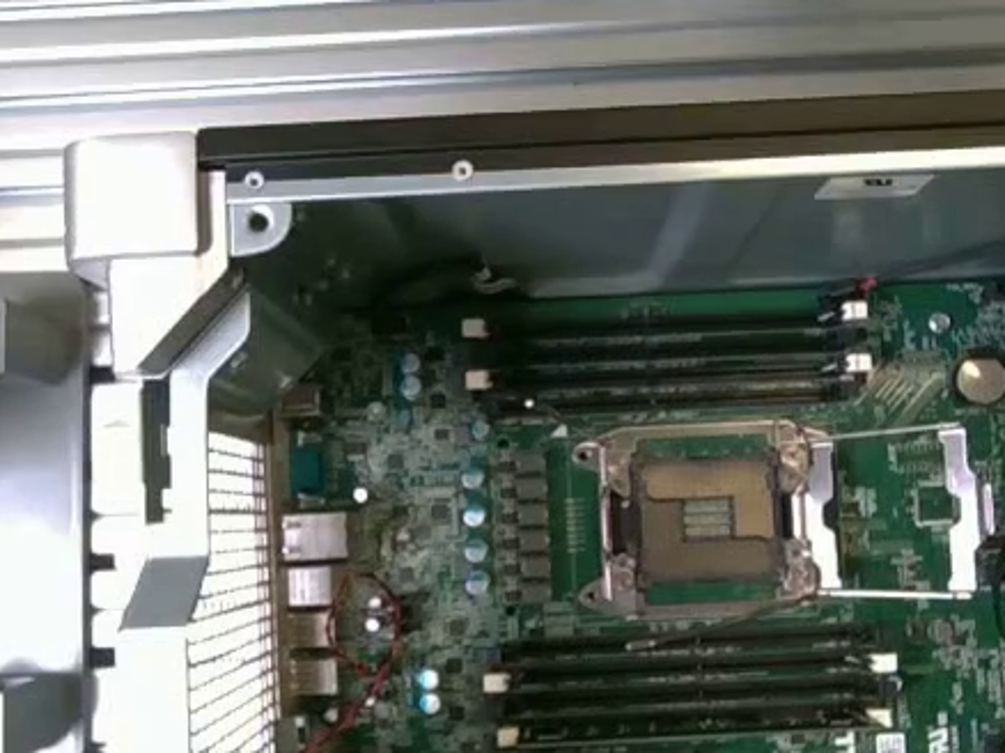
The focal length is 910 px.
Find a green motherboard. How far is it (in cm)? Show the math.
Pixel: (840, 735)
Endpoints: (343, 647), (995, 630)
Size in pixels = √((995 − 343)² + (647 − 630)²) = 652 px
Physical size ≈ 26.0 cm
Distance = focal length × physical size / size in pixels = 910 × 26.0 / 652 = 36.3 cm
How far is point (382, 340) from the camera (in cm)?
36.4
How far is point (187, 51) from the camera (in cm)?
39.3
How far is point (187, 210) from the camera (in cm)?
21.4
